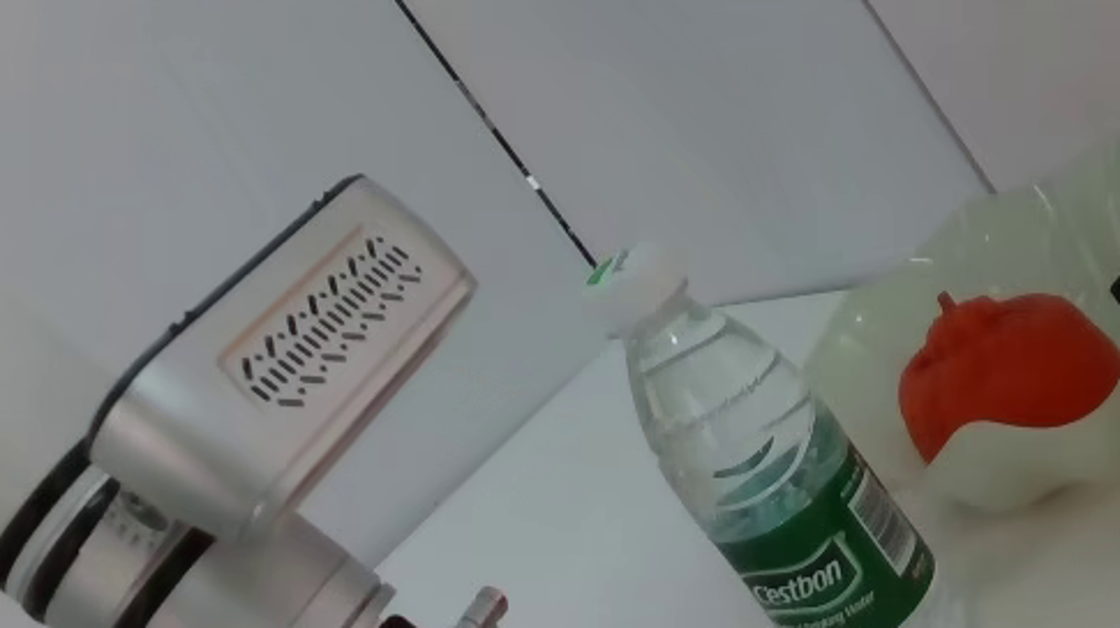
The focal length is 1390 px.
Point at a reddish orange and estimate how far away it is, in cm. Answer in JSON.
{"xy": [1010, 368], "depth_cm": 52.3}
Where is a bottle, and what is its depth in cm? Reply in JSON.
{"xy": [779, 506], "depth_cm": 45.5}
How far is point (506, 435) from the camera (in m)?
1.01
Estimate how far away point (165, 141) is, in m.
0.93
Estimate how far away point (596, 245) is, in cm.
103.2
